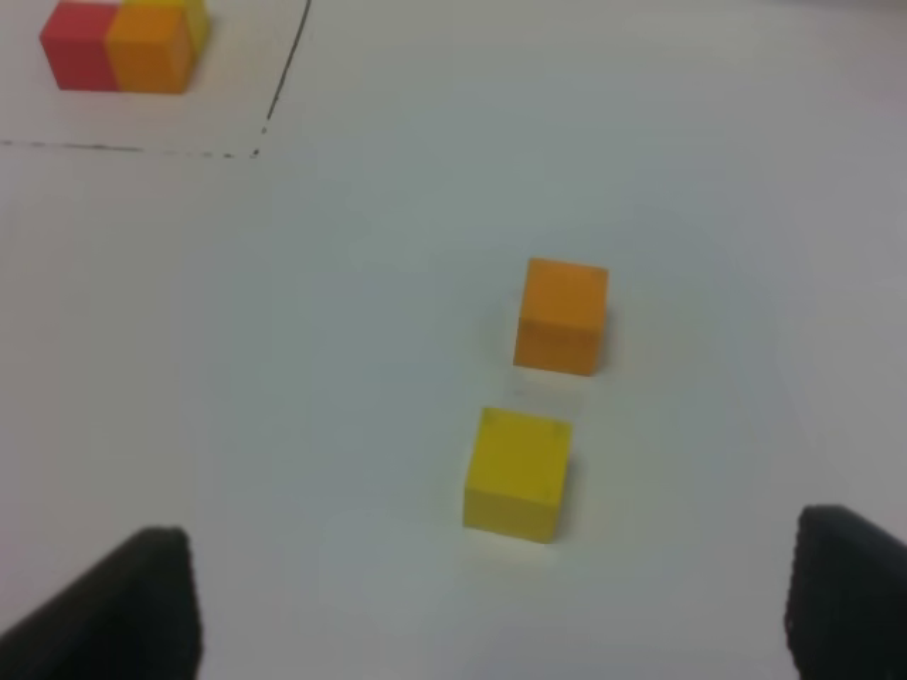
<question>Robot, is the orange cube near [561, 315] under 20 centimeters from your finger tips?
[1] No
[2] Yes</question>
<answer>[1] No</answer>
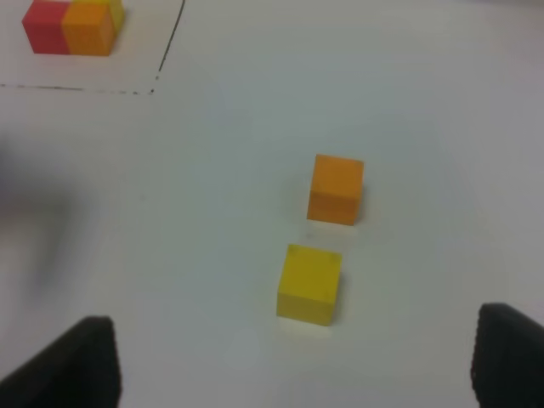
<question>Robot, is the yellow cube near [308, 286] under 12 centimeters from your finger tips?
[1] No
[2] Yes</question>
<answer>[1] No</answer>
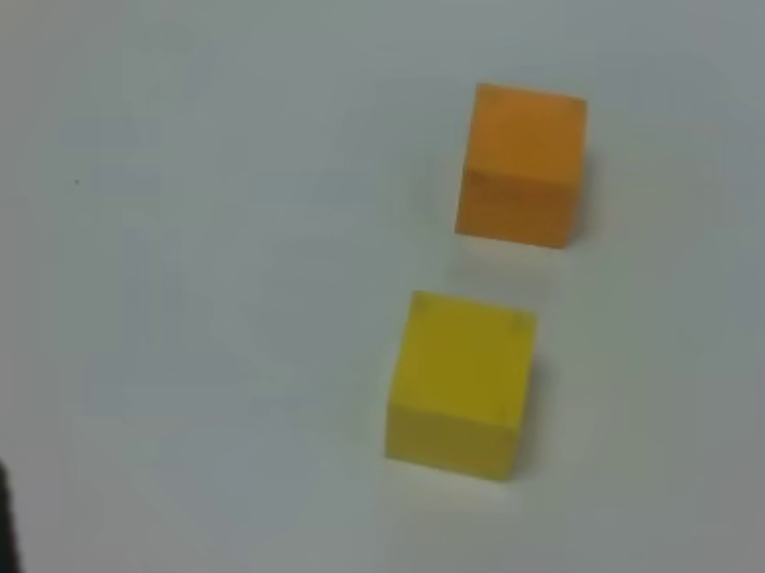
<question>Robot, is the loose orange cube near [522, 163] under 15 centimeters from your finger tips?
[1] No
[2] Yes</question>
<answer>[1] No</answer>
